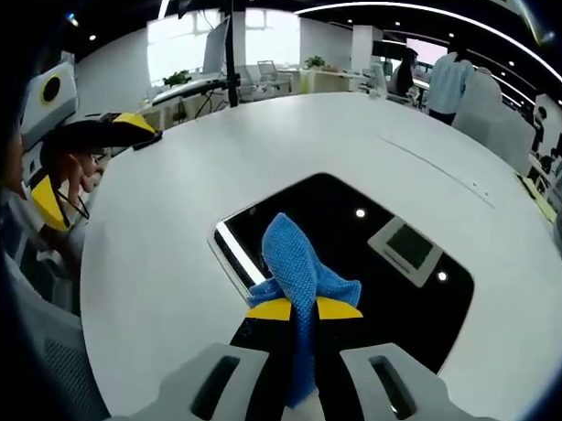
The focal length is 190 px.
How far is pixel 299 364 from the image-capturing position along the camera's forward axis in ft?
0.260

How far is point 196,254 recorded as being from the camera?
167 millimetres

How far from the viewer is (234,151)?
0.315 meters

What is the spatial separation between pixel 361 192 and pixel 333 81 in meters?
4.104

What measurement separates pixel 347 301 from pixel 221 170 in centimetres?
23.9

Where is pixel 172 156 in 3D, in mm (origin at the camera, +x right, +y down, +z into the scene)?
(-218, -108, 332)

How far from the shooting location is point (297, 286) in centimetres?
10.1

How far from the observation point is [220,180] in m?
0.251

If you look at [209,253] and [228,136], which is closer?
[209,253]

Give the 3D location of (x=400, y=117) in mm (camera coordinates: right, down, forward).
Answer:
(401, -320, 510)

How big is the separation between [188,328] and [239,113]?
553mm

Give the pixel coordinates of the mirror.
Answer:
[393, 281]

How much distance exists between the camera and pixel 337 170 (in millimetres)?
257

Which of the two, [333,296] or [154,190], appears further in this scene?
[154,190]

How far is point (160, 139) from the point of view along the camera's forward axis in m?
0.427

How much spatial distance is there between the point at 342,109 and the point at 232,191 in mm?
479

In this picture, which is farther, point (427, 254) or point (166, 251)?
point (166, 251)

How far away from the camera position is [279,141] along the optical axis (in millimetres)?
334
